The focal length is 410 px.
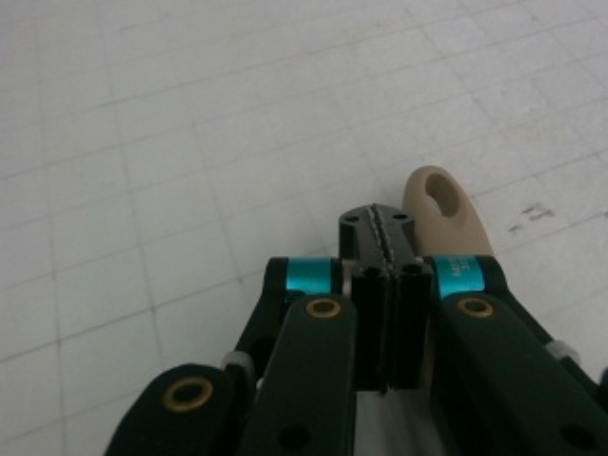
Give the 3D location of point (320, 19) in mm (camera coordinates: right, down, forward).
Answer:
(7, -83, 164)

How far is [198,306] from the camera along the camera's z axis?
4.30 inches

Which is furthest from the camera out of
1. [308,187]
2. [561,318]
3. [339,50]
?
[339,50]

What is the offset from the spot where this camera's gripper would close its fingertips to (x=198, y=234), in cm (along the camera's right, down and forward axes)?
(-4.6, -0.4, 0.8)

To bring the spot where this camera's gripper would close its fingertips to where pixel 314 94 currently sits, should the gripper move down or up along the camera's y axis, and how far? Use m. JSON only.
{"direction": "up", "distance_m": 0.053}

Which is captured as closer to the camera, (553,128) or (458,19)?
(553,128)

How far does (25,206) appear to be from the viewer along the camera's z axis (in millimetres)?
128

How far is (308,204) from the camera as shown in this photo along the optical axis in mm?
122

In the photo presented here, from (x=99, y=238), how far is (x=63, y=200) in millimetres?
19

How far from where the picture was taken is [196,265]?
11.5cm

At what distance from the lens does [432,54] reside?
15.2 cm

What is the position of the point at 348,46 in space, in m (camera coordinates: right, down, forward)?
(0.017, -0.069, 0.156)

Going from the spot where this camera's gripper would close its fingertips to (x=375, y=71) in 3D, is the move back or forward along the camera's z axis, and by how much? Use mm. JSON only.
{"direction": "forward", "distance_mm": 37}

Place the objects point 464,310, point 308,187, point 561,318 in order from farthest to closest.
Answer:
point 308,187, point 561,318, point 464,310

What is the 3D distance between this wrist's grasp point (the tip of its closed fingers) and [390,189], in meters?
0.02

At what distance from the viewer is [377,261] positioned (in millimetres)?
78

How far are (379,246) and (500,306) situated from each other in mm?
26

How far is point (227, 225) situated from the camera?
0.12 m

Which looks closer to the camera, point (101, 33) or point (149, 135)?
point (149, 135)

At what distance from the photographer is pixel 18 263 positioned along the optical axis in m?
0.12

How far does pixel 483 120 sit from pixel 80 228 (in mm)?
130

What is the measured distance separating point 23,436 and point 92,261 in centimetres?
4.3

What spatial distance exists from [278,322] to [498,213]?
7.8 centimetres

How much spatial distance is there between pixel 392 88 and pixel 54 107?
4.63 inches

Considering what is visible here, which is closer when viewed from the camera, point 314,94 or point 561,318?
point 561,318

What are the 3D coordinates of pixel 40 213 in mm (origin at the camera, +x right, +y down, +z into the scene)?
(-77, -4, 126)

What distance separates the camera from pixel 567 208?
11.7 cm
